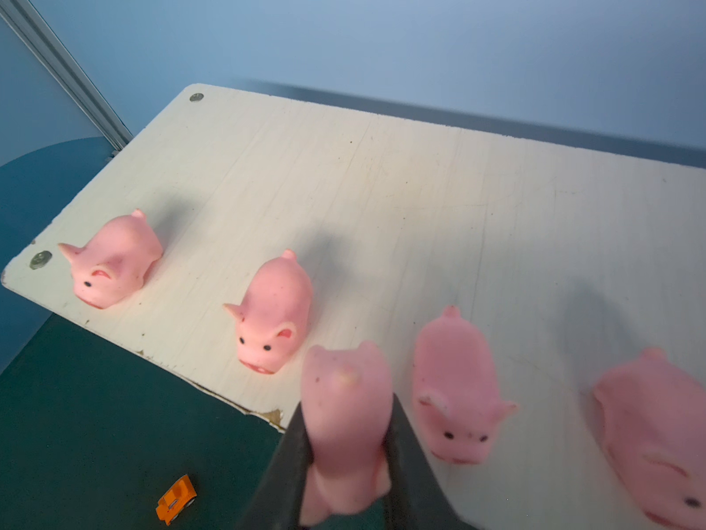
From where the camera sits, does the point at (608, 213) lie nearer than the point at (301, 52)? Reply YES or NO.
YES.
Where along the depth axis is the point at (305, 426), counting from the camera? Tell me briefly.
Depth: 8.2 cm.
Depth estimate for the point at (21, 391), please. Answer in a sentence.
I'd estimate 48.5 cm.
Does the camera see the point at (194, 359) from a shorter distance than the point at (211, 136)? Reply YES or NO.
YES.
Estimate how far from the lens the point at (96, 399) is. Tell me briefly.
47.4 cm, roughly.
